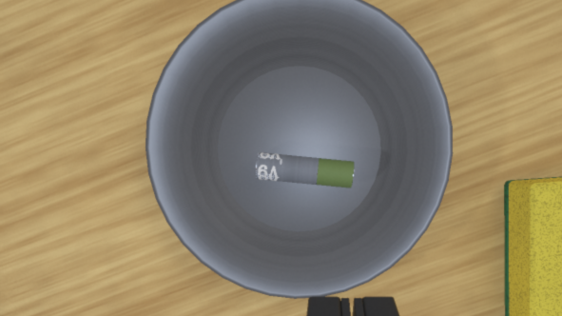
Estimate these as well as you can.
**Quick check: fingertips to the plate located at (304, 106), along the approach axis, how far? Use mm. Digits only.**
203

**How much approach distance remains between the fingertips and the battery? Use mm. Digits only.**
166

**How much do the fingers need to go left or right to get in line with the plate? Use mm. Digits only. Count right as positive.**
-13

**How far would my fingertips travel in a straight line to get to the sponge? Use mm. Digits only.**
210

